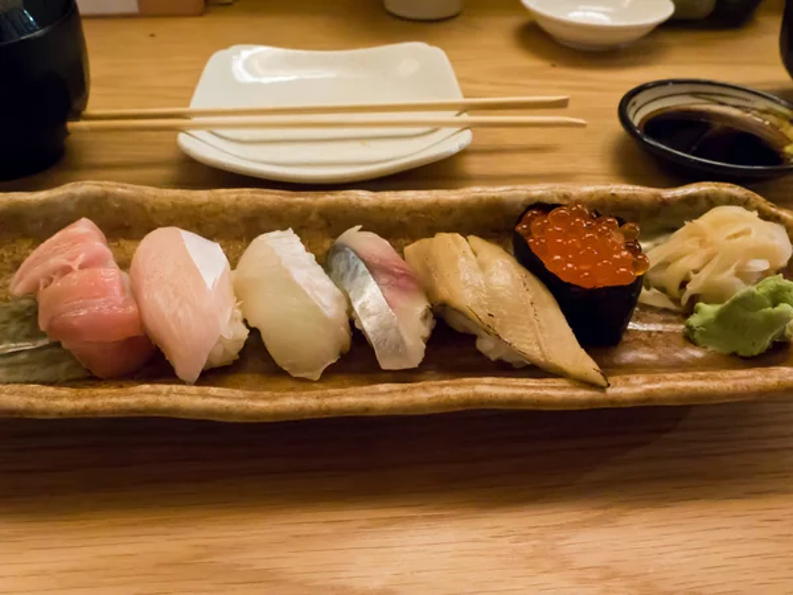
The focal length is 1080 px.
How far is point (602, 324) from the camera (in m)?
0.373
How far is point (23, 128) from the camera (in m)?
0.434
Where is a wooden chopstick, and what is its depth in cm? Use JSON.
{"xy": [325, 124], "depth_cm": 45.5}
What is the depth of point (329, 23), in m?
0.642
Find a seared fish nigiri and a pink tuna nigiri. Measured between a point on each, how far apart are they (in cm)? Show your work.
Seared fish nigiri: pixel (500, 306), depth ≈ 36.2 cm
Pink tuna nigiri: pixel (85, 300), depth ≈ 34.8 cm
Offset across the image ≈ 13.5 cm
Depth offset = 36.2 - 34.8 = 1.4 cm
Total distance = √(offset across the image² + depth offset²) = √(13.5² + 1.4²) = 13.6 cm
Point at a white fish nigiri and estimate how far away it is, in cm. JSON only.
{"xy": [188, 300], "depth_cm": 35.4}
